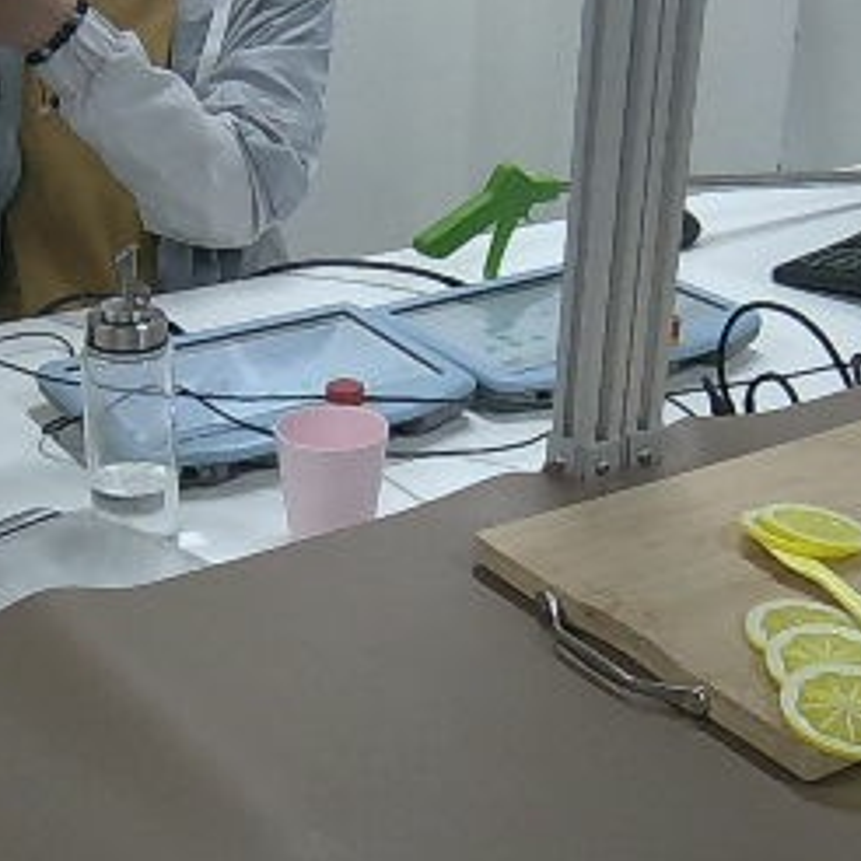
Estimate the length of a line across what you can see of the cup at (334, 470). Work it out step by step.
Actual size ≈ 6.4 cm
Edge pixels: (281, 470), (379, 470)
Apparent size = 379 − 281 = 98 px
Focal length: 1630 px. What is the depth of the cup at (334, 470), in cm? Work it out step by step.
Distance = focal length × actual size / apparent size = 1630 × 6.4 / 98 = 106.4 cm
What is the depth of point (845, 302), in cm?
154.3
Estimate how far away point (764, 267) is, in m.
1.630
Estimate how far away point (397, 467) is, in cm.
121.1
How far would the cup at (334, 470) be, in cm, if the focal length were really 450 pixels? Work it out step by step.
Distance = focal length × actual size / apparent size = 450 × 6.4 / 98 = 29.4 cm
